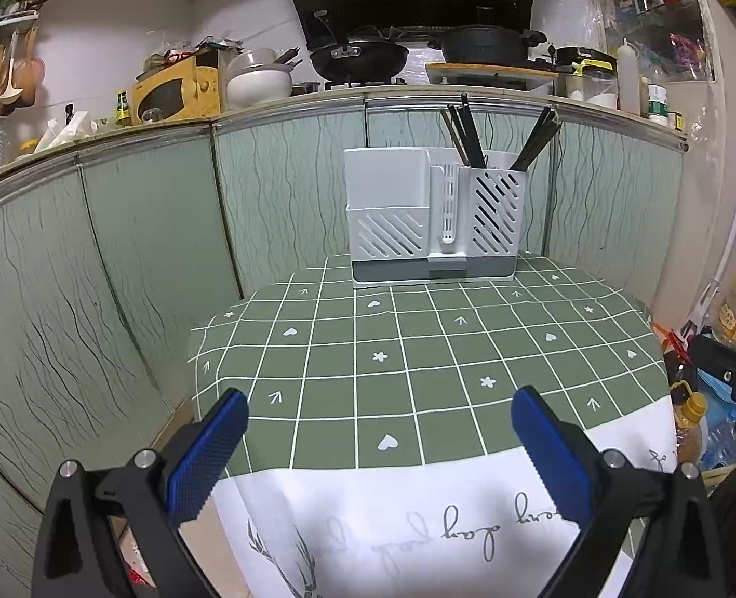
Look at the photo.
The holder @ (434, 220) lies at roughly 40 centimeters from the camera.
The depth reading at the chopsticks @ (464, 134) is 32 centimeters.
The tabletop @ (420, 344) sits 33 centimeters from the camera.
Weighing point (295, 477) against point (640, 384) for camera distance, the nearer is point (295, 477).
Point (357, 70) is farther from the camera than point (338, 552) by 65 centimeters.
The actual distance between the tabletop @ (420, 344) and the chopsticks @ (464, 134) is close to 24 centimeters.
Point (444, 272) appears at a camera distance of 43 centimeters.
